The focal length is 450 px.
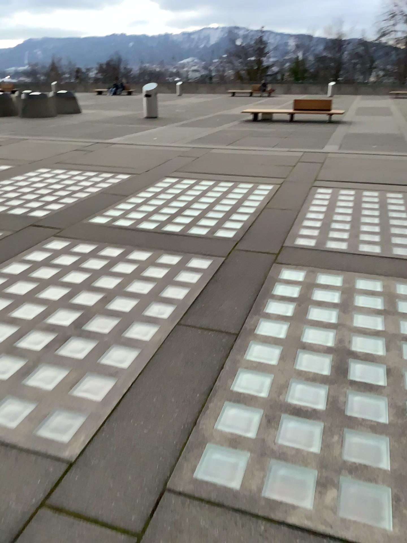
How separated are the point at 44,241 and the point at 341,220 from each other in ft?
9.38

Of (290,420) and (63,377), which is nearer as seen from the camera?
(290,420)

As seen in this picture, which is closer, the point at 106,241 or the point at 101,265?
the point at 101,265

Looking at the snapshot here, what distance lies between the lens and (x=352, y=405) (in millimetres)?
2096

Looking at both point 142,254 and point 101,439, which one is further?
point 142,254

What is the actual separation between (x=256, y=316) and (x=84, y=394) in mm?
1178

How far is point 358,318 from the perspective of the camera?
2.81 m

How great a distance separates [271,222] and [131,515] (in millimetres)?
3325

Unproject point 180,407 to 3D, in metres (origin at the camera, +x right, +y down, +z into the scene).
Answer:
(-0.10, 0.66, 2.10)

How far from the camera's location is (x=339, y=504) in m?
1.63

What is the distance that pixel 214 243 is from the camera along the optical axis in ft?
13.1

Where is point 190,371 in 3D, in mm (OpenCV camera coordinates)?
(-61, 547, 2342)

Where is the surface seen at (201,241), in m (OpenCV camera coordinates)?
(-0.01, -0.21, 4.05)

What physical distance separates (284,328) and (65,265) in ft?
6.10

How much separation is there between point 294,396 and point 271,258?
1.69m

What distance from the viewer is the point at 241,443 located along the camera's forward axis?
190 centimetres

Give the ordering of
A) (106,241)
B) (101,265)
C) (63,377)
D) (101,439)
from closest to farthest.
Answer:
(101,439), (63,377), (101,265), (106,241)

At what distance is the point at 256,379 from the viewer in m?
2.29

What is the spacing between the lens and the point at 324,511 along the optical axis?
5.24 ft

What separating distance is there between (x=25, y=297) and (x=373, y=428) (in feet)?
7.68

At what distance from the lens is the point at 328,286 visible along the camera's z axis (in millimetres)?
3246

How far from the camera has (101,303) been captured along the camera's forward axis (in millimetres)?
3021

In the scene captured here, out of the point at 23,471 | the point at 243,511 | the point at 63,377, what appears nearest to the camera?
the point at 243,511
